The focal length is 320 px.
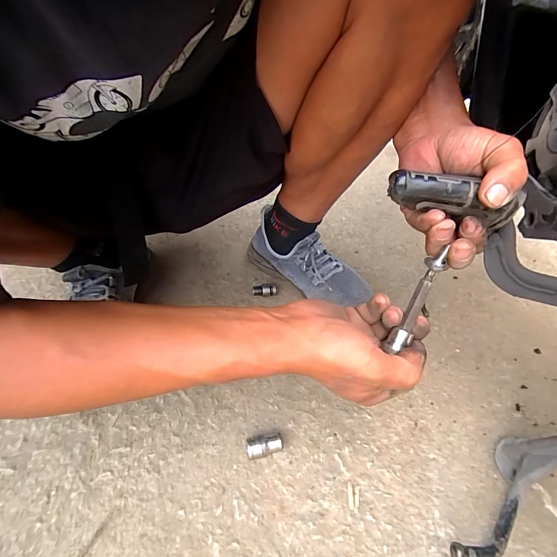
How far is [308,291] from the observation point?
1.636ft

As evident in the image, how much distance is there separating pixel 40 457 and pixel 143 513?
0.133 meters

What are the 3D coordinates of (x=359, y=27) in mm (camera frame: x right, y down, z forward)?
(58, -182, 229)

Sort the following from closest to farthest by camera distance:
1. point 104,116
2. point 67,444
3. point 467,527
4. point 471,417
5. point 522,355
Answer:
point 104,116 < point 467,527 < point 67,444 < point 471,417 < point 522,355

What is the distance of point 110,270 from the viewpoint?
0.438 metres

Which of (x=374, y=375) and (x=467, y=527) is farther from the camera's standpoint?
(x=467, y=527)

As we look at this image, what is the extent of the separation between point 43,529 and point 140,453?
95 millimetres

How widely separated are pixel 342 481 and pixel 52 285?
21.02 inches

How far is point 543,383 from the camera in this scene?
435 mm

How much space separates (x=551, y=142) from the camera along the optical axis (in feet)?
0.910

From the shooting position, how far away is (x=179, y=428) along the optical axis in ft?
1.230

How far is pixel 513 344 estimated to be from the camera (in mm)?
480

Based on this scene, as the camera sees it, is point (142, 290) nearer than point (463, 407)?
No

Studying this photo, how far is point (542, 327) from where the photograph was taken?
50.6cm

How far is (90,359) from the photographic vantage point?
0.724 feet

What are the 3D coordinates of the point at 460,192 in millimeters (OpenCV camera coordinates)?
(143, -67, 248)

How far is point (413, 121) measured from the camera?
0.308 m

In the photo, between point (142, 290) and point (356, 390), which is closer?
point (356, 390)

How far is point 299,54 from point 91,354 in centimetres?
27.9

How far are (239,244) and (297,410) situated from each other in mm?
362

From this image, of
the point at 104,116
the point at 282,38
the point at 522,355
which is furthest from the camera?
the point at 522,355

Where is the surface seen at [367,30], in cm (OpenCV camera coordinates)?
(6.4, -18.0, 22.9)

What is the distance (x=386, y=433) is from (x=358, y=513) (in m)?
0.092
